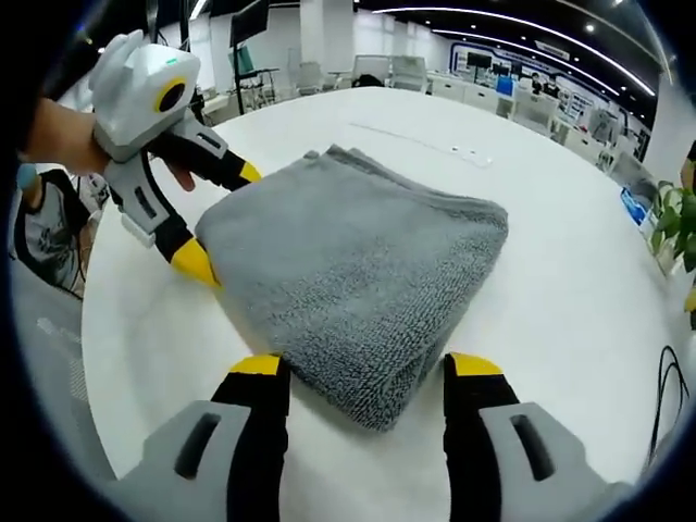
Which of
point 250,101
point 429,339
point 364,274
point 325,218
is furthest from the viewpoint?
point 250,101

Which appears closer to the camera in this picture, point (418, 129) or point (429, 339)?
point (429, 339)

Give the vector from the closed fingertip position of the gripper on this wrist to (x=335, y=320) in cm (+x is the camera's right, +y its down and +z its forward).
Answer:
(-2.3, -2.5, -2.4)

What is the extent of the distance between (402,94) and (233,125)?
64.7 centimetres

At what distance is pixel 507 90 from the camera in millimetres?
1866

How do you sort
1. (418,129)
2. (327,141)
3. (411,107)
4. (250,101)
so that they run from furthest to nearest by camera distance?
1. (250,101)
2. (411,107)
3. (418,129)
4. (327,141)

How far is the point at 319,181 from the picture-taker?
19.8 centimetres

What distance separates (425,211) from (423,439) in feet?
0.490

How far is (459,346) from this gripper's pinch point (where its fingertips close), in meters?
0.052

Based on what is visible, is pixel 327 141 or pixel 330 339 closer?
pixel 330 339

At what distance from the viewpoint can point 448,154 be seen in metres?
0.316

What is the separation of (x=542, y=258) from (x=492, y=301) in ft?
0.301

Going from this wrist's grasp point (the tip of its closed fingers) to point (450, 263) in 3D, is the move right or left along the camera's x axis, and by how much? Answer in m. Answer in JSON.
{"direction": "right", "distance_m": 0.039}

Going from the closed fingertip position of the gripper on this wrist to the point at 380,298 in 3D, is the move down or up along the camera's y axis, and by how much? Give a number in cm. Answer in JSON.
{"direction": "up", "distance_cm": 3.4}

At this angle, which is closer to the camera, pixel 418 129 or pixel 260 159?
pixel 260 159

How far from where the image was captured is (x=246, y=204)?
0.168m

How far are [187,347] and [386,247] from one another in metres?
0.161

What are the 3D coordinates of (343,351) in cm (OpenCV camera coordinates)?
(-0.7, 4.1, 9.2)

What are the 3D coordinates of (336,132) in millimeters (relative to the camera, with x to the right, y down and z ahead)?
(-43, -229, 383)

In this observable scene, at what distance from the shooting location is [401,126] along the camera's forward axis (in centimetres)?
40.6

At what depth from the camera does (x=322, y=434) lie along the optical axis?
9.5 centimetres

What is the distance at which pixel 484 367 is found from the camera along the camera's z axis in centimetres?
8.3

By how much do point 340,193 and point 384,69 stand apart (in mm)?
2843

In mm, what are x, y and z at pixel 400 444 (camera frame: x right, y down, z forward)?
(22, 102, 91)

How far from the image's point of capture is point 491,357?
0.396 ft

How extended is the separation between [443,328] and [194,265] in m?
0.165

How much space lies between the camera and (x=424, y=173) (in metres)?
0.269
